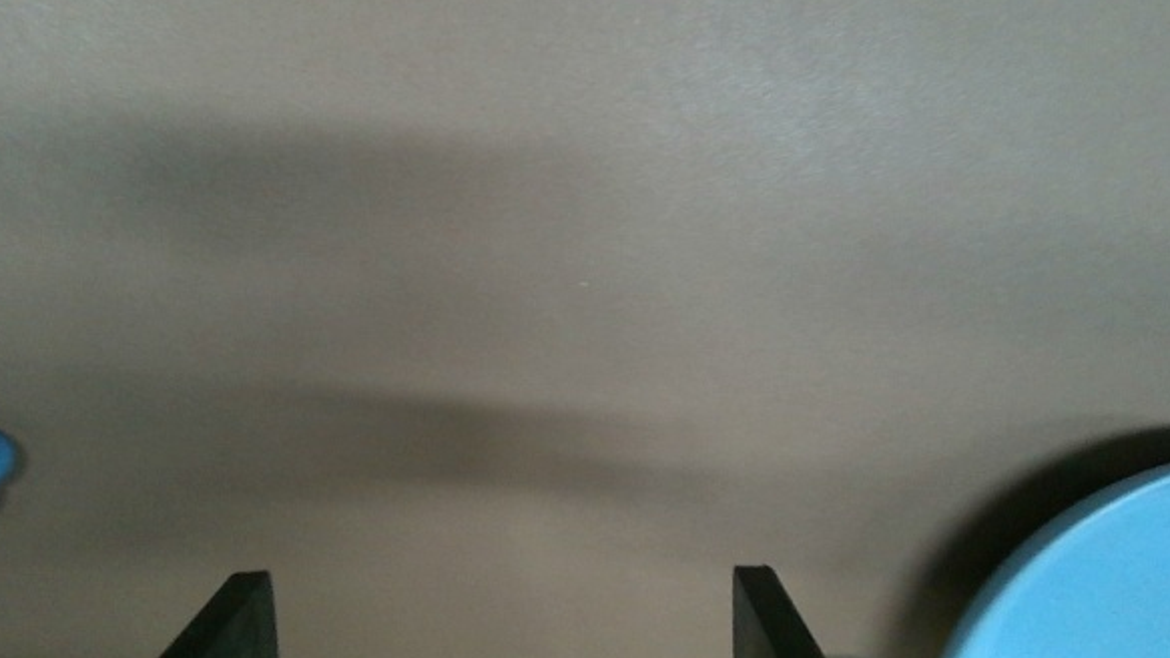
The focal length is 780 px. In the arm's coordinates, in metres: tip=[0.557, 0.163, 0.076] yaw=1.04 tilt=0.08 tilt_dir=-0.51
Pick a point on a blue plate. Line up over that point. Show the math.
Blue plate: at (1094, 634)
Spot straight below the gripper: (518, 437)
Offset right in the picture ≈ 0.190 m
Offset up in the picture ≈ -0.071 m
Picture right, in the arm's axes = (cos(yaw), sin(yaw)) = (cos(1.04), sin(1.04)) = (0.506, 0.862)
Picture up, in the arm's axes = (-sin(yaw), cos(yaw)) = (-0.862, 0.506)
Move = offset right × picture right + offset up × picture up = 0.190 × (0.506, 0.862) + (-0.071) × (-0.862, 0.506) = (0.157, 0.128) m
Target = tip + move = (0.557, 0.163) + (0.157, 0.128) = (0.714, 0.291) m
Distance to move = √(0.157² + 0.128²) = 0.203 m
Lined up already (within 0.02 m)? 0.203 ≥ 0.02, so no
